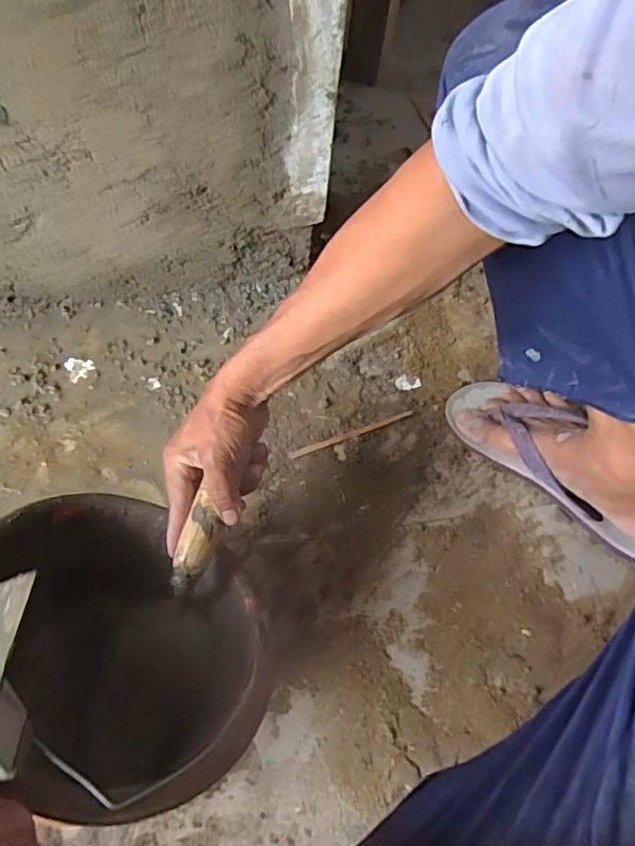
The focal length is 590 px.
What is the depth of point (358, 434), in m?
0.671
